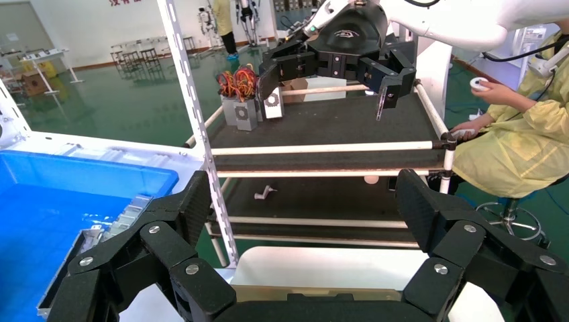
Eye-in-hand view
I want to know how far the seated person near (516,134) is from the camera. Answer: Around 43.2 inches.
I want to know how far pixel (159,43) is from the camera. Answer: Around 216.1 inches.
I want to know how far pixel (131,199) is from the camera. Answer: Around 21.4 inches.
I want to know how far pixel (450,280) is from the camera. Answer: Around 3.1 inches.
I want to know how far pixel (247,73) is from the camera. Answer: Around 56.2 inches.
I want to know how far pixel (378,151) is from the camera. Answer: Around 43.2 inches.
